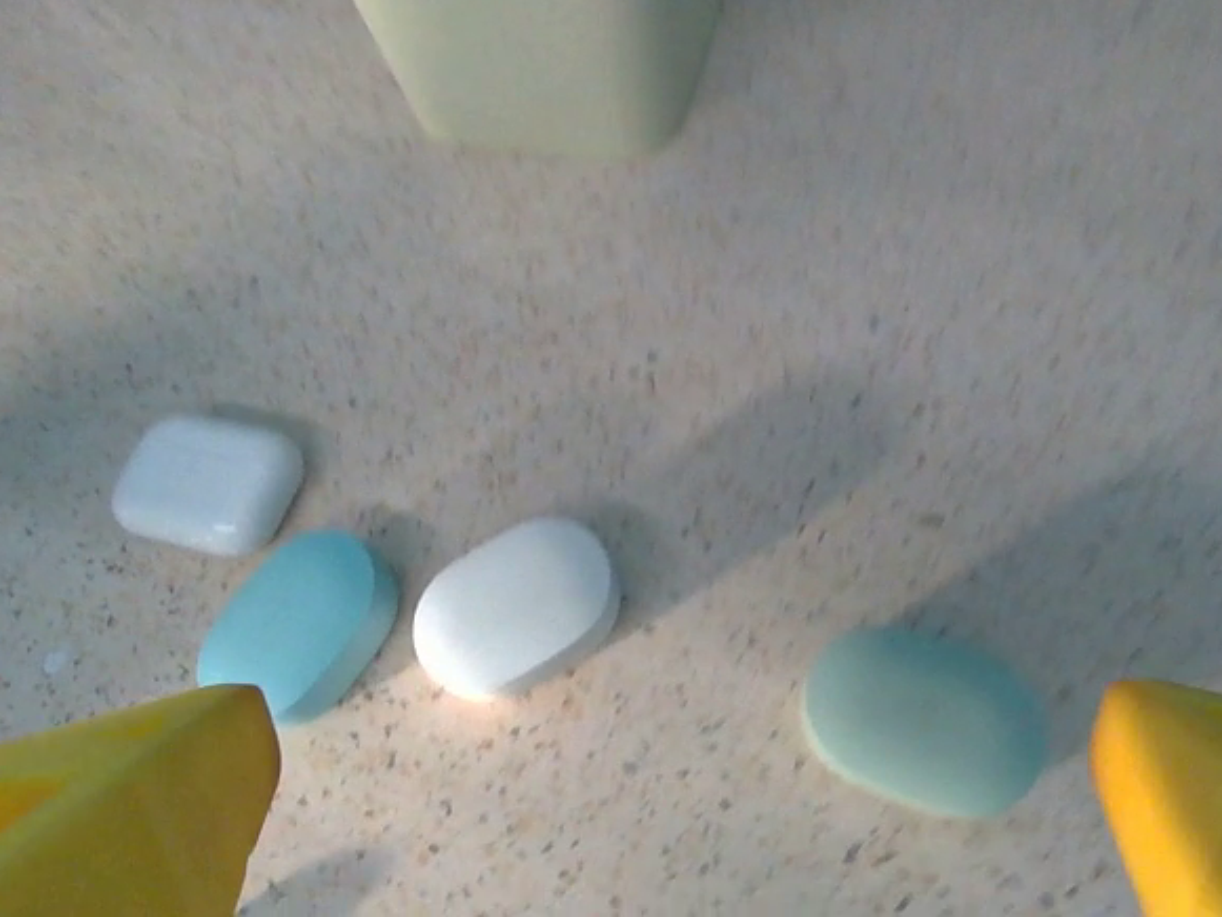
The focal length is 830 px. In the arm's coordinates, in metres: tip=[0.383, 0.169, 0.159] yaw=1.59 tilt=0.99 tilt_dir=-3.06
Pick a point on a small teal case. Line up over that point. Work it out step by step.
Small teal case: at (299, 632)
Going straight down, the gripper lands at: (737, 822)
Offset right in the image: about -0.119 m
Offset up in the image: about 0.047 m
Image right, in the arm's axes = (cos(yaw), sin(yaw)) = (cos(1.59), sin(1.59)) = (-0.019, 1.000)
Image up, in the arm's axes = (-sin(yaw), cos(yaw)) = (-1.000, -0.019)
Move = offset right * image right + offset up * image up = -0.119 * (-0.019, 1.000) + 0.047 * (-1.000, -0.019) = (-0.045, -0.120) m
Target = tip + move = (0.383, 0.169) + (-0.045, -0.120) = (0.338, 0.049) m
Length of the move = sqrt((-0.045)^2 + (-0.120)^2) = 0.128 m
Lined up before the move (within 0.02 m)? 0.128 >= 0.02, so no
